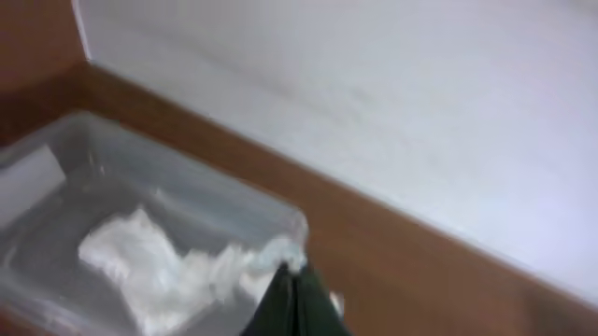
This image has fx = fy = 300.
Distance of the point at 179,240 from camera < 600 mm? yep
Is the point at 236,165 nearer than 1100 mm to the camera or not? yep
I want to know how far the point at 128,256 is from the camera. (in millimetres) 337
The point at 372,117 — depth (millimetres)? 465
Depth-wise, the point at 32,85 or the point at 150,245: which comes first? point at 150,245
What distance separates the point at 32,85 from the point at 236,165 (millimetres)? 396
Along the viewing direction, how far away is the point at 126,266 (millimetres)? 328
